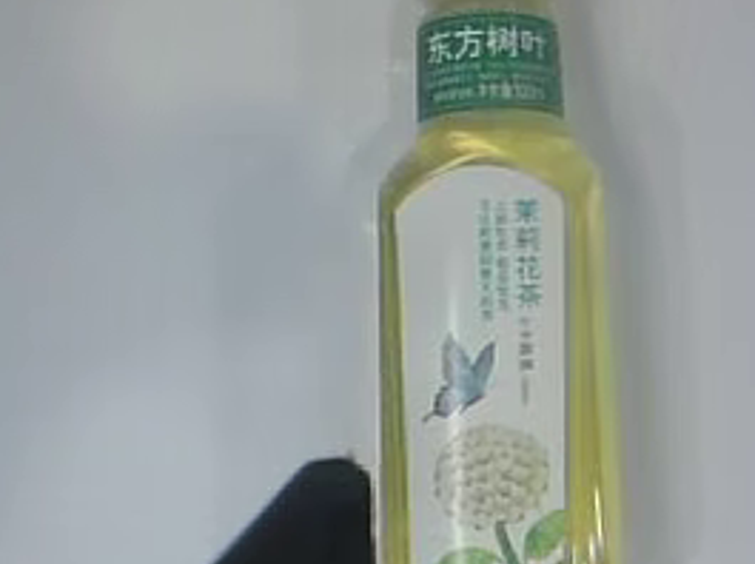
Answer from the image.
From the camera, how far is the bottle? The depth of the bottle is 36 cm.
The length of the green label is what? The true length of the green label, not its pixel size, is 4 cm.
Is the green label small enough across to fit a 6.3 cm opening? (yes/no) yes
